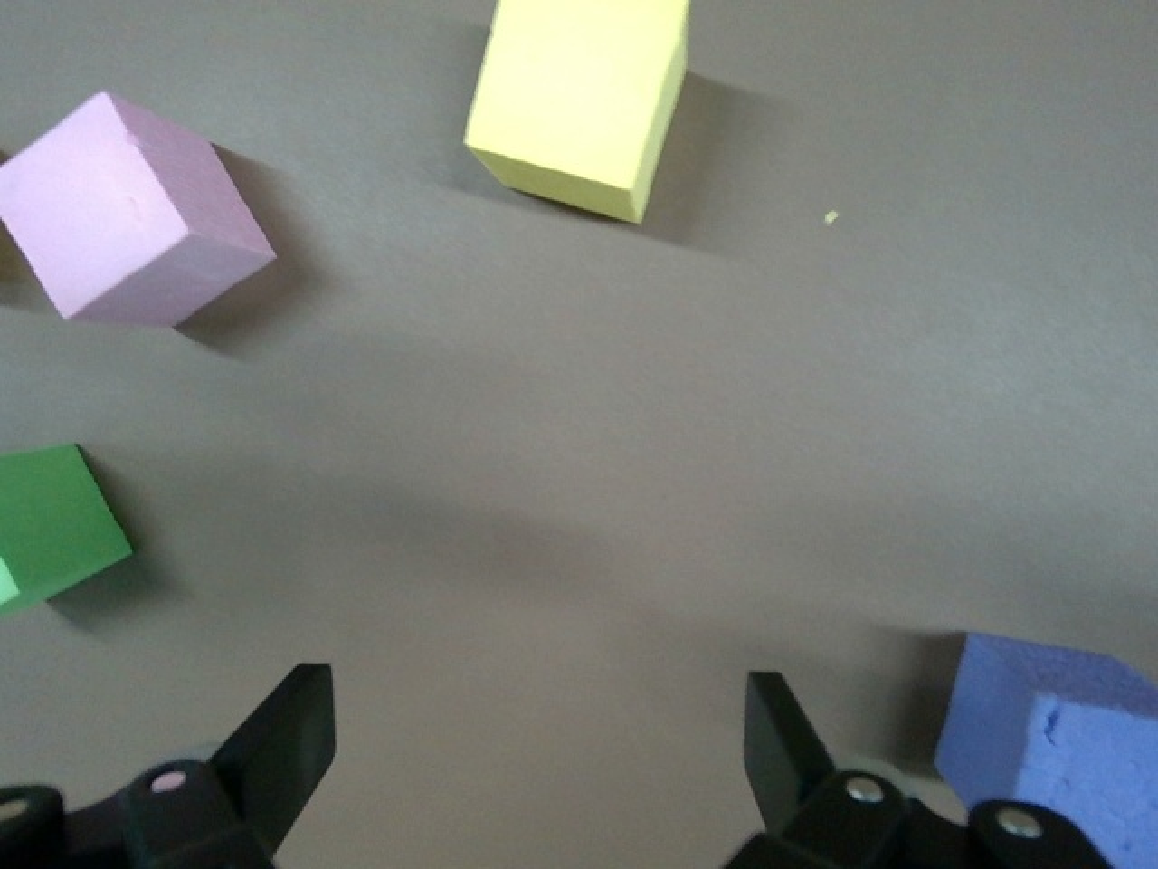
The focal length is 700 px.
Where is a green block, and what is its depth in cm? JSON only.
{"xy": [53, 527], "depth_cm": 30.3}
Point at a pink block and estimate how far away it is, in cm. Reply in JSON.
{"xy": [129, 209], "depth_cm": 25.3}
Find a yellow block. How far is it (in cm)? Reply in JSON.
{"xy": [579, 100], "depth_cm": 22.8}
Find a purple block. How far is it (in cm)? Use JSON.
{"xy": [1059, 734], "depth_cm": 23.4}
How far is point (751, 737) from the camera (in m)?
0.145
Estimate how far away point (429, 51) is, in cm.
29.0
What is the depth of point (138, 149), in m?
0.250
